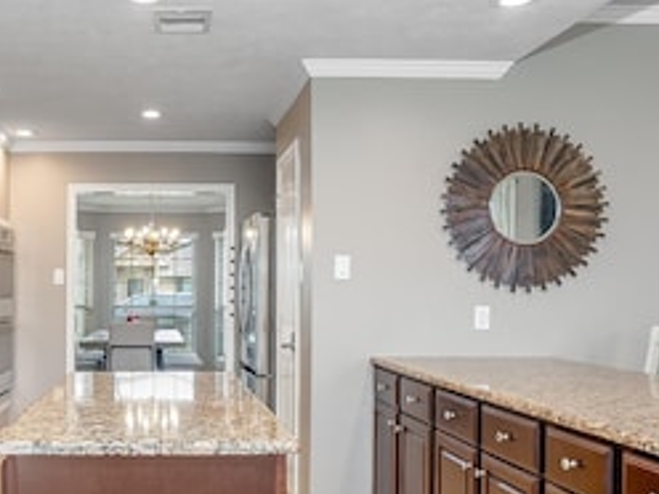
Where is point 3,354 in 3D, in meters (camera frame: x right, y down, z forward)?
(-2.23, 0.73, 5.30)

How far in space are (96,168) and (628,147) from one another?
11.7 ft

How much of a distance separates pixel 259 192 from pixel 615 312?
2.86 meters

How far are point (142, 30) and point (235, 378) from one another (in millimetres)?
1637

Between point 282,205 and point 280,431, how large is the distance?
137 inches

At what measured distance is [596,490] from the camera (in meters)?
2.21

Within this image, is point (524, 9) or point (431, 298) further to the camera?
point (431, 298)

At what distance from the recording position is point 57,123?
17.5 feet

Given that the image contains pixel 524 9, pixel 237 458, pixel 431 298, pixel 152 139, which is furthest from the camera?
pixel 152 139

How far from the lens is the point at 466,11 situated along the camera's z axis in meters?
3.58

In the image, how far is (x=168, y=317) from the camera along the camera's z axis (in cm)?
1118

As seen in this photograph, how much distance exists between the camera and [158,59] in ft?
13.1

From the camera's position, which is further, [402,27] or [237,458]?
[402,27]

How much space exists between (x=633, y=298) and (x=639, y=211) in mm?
433

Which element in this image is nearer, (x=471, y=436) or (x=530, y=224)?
(x=471, y=436)

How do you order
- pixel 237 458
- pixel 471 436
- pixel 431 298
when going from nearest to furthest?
pixel 237 458 < pixel 471 436 < pixel 431 298

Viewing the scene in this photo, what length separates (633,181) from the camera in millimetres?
4529

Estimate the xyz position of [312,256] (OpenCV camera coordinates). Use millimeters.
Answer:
(-113, 52, 4286)

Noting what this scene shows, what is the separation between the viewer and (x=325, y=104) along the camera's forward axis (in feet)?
14.1

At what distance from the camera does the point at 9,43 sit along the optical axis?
3.60 metres

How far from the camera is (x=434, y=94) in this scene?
440 cm

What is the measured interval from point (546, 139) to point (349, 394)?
158cm

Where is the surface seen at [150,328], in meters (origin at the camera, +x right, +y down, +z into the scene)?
(-1.58, 0.71, 7.05)
